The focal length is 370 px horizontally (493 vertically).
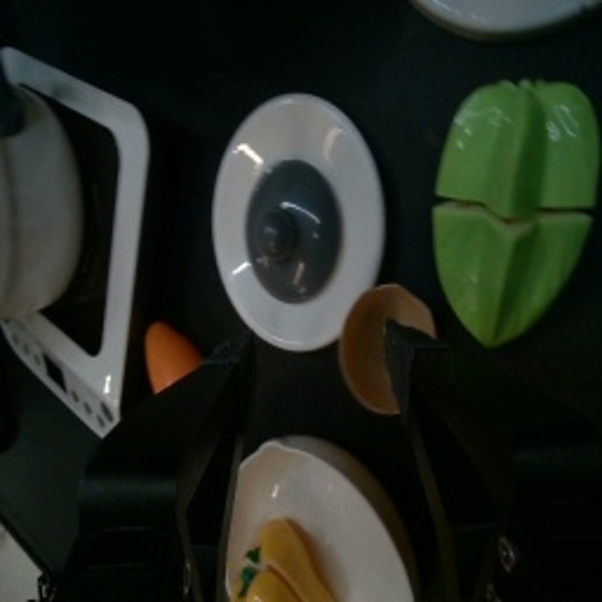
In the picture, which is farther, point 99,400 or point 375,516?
point 99,400

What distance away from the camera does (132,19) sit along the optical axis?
0.772ft

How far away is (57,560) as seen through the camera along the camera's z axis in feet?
1.139

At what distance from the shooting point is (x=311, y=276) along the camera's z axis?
18.5cm

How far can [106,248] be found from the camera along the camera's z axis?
0.738ft

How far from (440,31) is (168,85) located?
160 millimetres

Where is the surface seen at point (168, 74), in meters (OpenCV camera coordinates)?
(-0.083, -0.104, 0.225)

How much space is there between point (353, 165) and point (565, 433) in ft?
0.400

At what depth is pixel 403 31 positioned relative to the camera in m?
0.160

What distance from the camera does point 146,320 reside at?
0.237 m

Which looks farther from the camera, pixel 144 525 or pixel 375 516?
pixel 375 516

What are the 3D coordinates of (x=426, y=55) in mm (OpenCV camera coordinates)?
(53, -78, 157)

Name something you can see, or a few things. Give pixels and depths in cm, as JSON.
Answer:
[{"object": "round white dish", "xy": [295, 224], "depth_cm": 18.4}, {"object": "split green fruit", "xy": [513, 201], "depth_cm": 13.2}]

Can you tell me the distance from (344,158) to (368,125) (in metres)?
0.016

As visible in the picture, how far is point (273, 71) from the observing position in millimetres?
192

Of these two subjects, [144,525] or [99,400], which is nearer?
[144,525]

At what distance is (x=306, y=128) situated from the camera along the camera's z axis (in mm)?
180

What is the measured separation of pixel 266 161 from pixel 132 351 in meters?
0.126
